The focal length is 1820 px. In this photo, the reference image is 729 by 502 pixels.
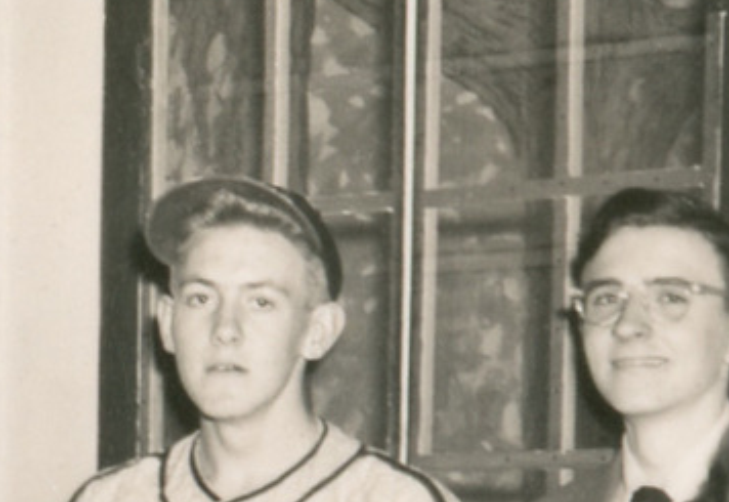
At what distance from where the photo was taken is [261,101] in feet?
13.0

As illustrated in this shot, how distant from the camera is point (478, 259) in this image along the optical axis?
143 inches

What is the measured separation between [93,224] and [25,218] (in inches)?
7.6

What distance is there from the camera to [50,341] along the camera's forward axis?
4.11 meters

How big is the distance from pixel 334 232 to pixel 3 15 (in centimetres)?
97

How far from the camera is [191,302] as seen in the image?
2864mm

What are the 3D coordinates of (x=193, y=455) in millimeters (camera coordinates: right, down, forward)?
(-278, 334, 2981)

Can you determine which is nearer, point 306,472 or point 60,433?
point 306,472

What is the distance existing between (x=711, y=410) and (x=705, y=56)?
2.53ft

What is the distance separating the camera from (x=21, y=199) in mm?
4164

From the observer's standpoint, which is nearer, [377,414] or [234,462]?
[234,462]

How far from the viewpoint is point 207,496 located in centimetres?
289

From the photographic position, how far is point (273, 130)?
3.91 meters

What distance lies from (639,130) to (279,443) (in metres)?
0.96

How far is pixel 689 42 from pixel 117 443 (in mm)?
1550

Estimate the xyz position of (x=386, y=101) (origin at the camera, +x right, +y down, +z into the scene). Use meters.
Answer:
(0.04, -0.31, 3.78)

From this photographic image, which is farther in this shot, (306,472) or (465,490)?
(465,490)

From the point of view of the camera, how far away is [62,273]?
161 inches

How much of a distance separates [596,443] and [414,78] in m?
0.83

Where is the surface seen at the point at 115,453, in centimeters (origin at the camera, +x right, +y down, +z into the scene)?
(-54, 44, 398)

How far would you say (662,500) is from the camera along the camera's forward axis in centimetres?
271
